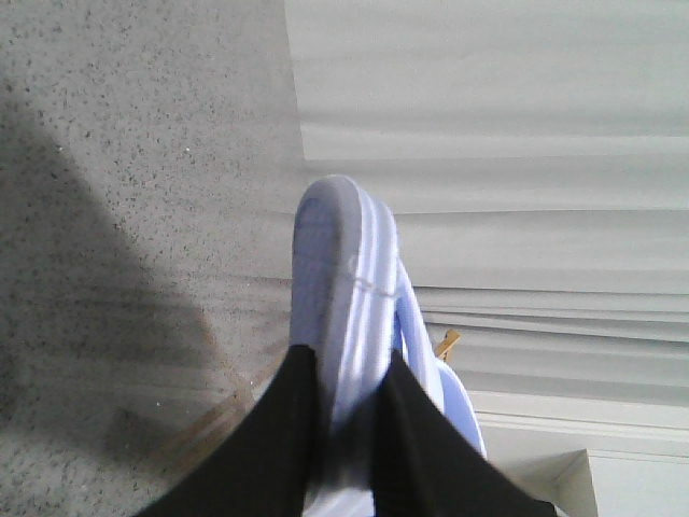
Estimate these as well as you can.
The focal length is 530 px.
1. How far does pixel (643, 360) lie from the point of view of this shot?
117.9 centimeters
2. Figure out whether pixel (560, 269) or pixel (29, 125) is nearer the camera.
pixel (29, 125)
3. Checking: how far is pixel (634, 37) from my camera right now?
59.9 centimeters
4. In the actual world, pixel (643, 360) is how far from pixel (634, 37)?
83.2 centimeters
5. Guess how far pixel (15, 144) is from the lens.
19.6 centimeters
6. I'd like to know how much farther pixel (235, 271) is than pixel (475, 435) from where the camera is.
28.2 centimeters
